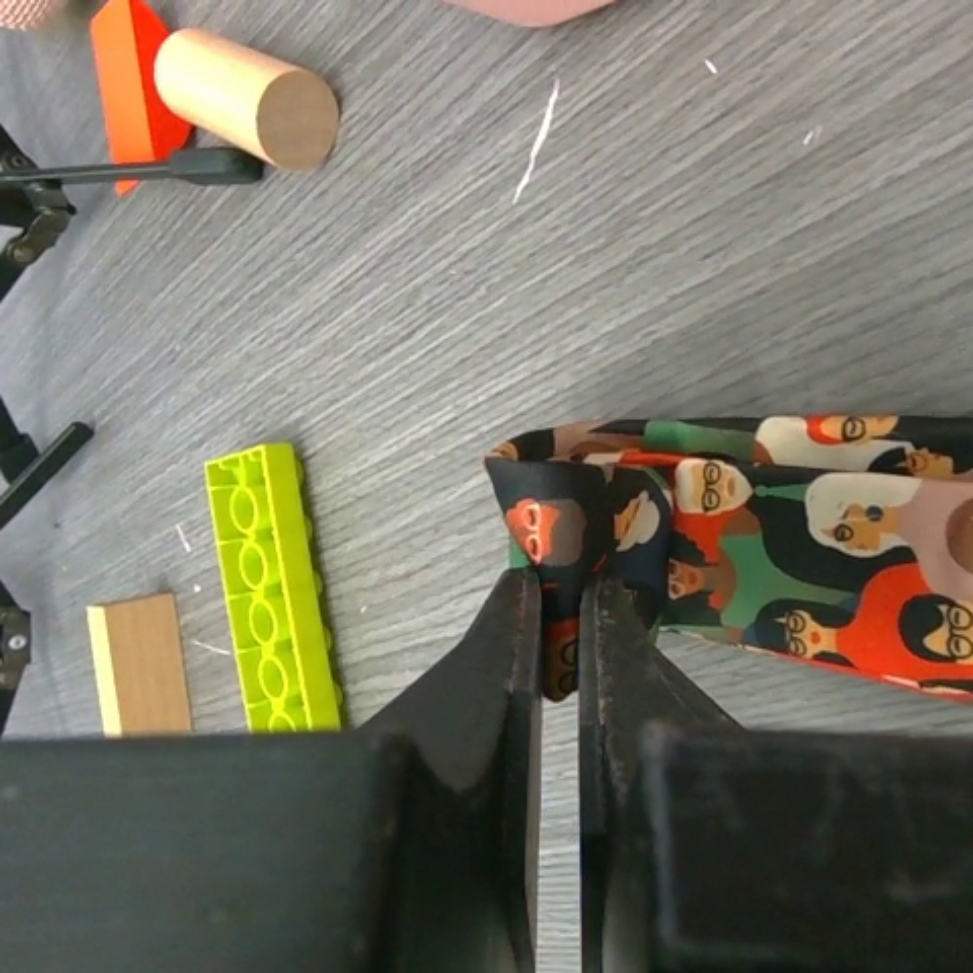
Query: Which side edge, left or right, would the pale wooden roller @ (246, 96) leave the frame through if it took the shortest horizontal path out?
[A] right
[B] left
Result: [B]
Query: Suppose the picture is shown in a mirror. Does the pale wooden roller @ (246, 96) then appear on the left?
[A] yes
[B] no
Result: [B]
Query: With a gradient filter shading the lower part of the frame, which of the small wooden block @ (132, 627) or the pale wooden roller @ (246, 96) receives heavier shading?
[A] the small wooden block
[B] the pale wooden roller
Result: [A]
